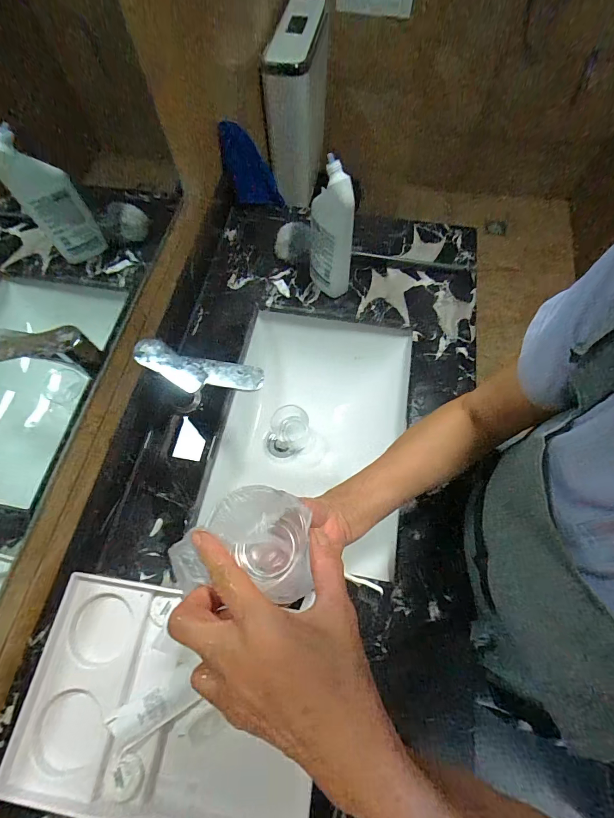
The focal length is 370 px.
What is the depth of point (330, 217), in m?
0.584
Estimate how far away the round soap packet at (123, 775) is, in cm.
41.0
